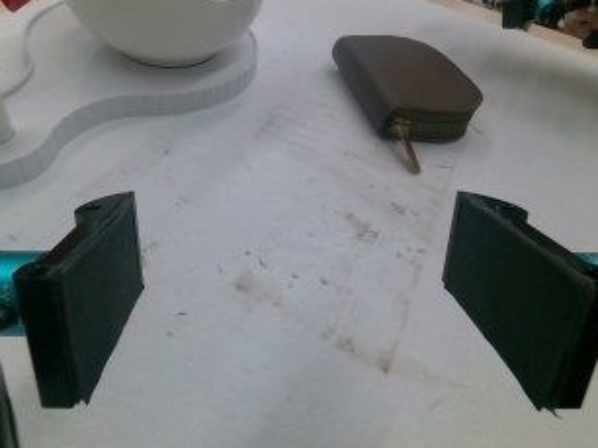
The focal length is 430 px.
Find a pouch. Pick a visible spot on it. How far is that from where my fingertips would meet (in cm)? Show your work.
Where the fingertips would meet: pixel (292, 241), depth ≈ 11.4 cm
Pouch: pixel (409, 87), depth ≈ 29.1 cm
Ahead = object depth - fingertip depth = 29.1 - 11.4 = 17.7 cm
Right of the fingertips ≈ 9.6 cm
Down from the fingertips ≈ -9.4 cm
Straight-line distance = sqrt(ahead^2 + right^2 + down^2) = sqrt(17.7^2 + 9.6^2 + (-9.4)^2) = 22.2 cm
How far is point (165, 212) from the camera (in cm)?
21.5
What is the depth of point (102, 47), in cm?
29.5
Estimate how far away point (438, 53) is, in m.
0.334
